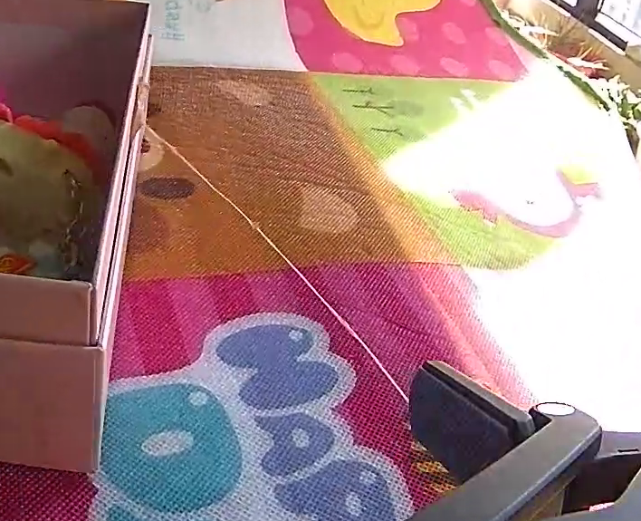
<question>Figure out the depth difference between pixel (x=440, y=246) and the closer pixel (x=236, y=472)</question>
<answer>~4.8 in</answer>
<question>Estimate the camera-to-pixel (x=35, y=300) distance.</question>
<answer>~5.1 in</answer>
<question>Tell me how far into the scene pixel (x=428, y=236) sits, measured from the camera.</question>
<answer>~12.2 in</answer>
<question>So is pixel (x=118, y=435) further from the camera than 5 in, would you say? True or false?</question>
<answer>true</answer>
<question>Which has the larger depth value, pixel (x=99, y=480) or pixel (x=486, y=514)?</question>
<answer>pixel (x=99, y=480)</answer>
